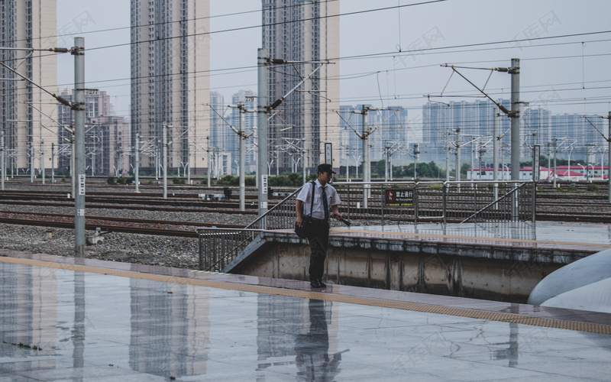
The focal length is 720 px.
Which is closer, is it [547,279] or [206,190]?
[547,279]

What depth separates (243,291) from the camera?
9969 millimetres

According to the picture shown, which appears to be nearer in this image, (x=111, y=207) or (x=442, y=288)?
(x=442, y=288)

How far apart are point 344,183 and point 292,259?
3.32m

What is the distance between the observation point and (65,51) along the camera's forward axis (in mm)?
18312

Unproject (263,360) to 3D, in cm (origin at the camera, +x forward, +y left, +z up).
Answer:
(588, 34, -138)

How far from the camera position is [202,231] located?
17.1m

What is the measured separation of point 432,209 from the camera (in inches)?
717

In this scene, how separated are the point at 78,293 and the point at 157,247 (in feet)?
40.4

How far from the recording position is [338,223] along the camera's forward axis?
2500cm

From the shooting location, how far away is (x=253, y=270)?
1636cm

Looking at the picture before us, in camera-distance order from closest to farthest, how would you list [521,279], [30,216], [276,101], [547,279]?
[547,279]
[521,279]
[276,101]
[30,216]

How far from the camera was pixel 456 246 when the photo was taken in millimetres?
12375

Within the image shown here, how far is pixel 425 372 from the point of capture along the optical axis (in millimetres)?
5430

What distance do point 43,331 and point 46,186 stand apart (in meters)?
71.7

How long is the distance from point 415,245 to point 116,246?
1255 cm

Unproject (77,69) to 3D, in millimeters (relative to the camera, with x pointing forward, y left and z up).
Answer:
(17922, 5655, 3022)

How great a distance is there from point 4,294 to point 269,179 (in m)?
66.1

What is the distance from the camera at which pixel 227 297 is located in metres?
9.38

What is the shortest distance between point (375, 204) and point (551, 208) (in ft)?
70.6

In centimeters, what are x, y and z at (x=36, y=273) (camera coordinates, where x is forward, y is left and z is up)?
(1209, 450, -137)

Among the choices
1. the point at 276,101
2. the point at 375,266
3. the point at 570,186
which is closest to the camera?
the point at 375,266

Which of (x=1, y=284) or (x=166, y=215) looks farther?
(x=166, y=215)
